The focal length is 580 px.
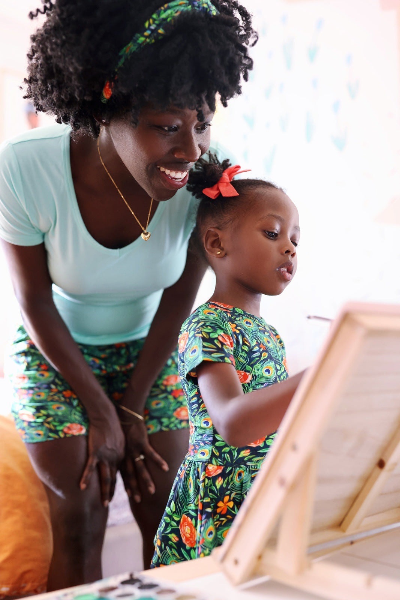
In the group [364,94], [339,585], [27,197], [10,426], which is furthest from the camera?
[364,94]

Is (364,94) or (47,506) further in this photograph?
(364,94)

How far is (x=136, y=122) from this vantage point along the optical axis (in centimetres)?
103

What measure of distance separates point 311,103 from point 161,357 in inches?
59.9

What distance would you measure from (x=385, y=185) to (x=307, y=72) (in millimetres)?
604

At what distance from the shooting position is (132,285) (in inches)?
52.3

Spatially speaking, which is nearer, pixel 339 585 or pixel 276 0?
pixel 339 585

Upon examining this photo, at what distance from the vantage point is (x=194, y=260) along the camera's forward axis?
136 cm

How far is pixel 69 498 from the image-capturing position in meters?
1.24

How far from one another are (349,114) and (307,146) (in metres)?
0.22

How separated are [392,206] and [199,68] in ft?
4.67

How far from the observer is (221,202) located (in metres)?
1.15

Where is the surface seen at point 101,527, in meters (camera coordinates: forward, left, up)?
(1.28, 0.22, -0.50)

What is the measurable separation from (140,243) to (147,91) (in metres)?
0.38

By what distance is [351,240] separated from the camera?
2330 mm

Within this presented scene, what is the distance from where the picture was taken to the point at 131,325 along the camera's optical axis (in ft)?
4.69

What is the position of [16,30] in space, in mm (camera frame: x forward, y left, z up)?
(2467, 774, 1139)

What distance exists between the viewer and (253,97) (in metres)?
2.59

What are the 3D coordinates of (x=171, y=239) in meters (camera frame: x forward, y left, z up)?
(1.31, 0.06, 0.14)

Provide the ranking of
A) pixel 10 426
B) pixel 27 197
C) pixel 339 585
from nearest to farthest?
pixel 339 585, pixel 27 197, pixel 10 426

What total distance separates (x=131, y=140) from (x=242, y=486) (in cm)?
65

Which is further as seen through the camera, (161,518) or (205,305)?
(161,518)

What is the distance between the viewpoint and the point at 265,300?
2.56 m
